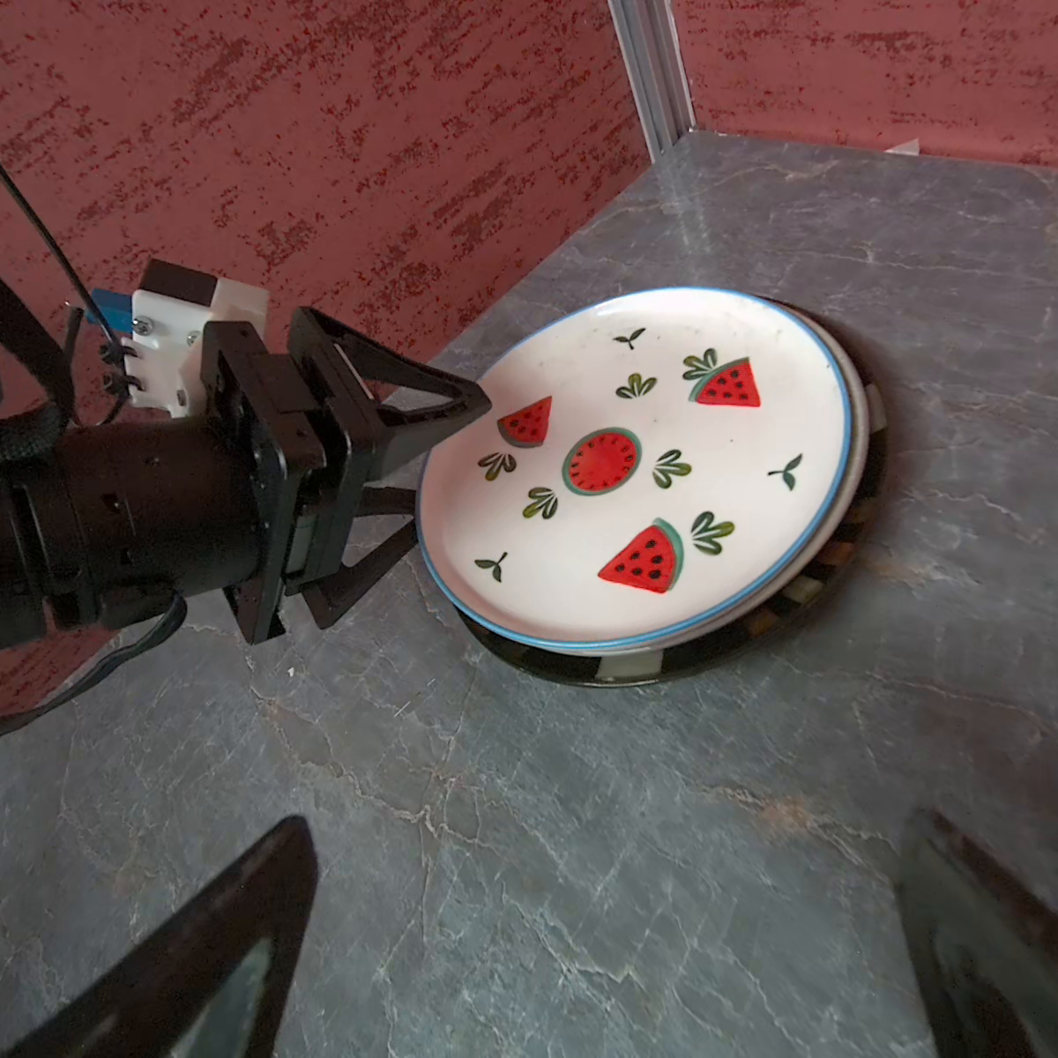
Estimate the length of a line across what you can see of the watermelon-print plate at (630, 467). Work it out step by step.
Real size ≈ 20.0 cm
Opposite edges: (433, 574), (842, 369)
Apparent size = sqrt((842 - 433)^2 + (574 - 369)^2) = 457 px
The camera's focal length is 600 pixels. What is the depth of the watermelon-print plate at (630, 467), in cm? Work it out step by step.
Distance from the camera = focal length * real size / apparent size = 600 * 20.0 / 457 = 26.3 cm
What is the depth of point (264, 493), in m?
0.19
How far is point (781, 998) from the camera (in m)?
0.18
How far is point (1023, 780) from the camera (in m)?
0.19
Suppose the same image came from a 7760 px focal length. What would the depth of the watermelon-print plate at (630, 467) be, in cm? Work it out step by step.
Distance from the camera = focal length * real size / apparent size = 7760 * 20.0 / 457 = 339.6 cm
